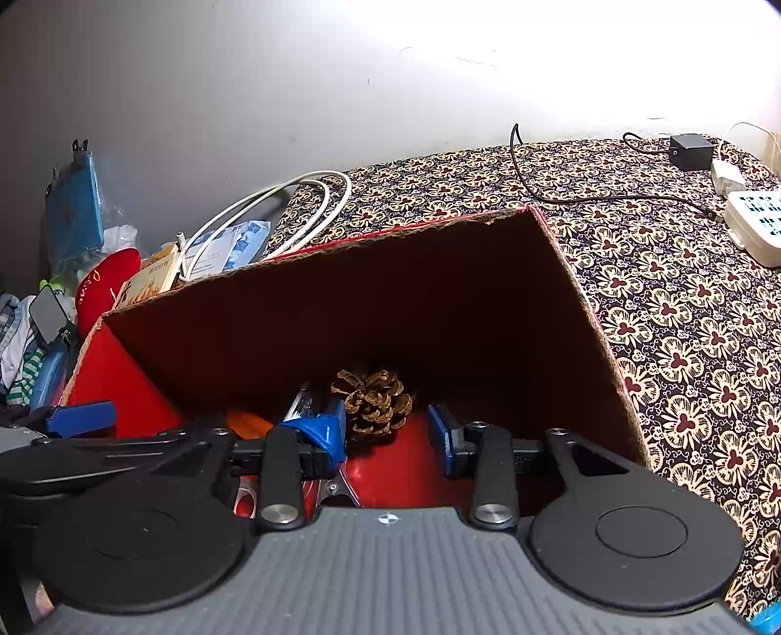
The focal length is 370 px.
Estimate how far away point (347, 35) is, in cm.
35.9
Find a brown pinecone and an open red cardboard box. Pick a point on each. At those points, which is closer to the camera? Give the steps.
Brown pinecone: at (373, 405), depth ≈ 20.4 cm
Open red cardboard box: at (341, 247), depth ≈ 16.5 cm
Compare the depths: 16.5 < 20.4
Answer: open red cardboard box
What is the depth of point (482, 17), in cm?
32.5
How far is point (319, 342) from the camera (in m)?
0.210
